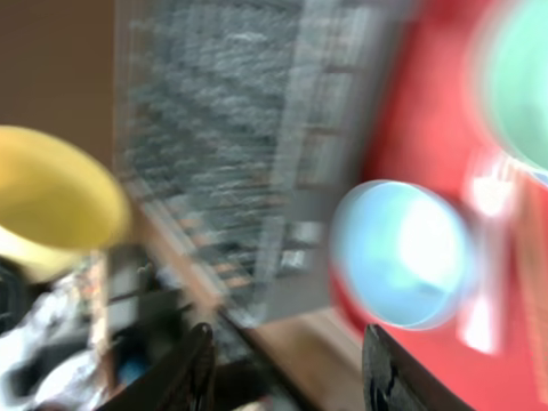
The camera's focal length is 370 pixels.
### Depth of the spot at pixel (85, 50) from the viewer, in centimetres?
73.9 cm

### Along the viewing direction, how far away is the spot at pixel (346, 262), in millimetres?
340 mm

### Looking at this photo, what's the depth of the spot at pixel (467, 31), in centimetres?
27.3 cm

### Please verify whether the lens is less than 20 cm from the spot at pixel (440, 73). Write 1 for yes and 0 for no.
0

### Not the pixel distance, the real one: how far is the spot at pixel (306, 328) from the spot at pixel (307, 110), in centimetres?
28.6 cm

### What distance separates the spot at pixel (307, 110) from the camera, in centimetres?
29.9 cm

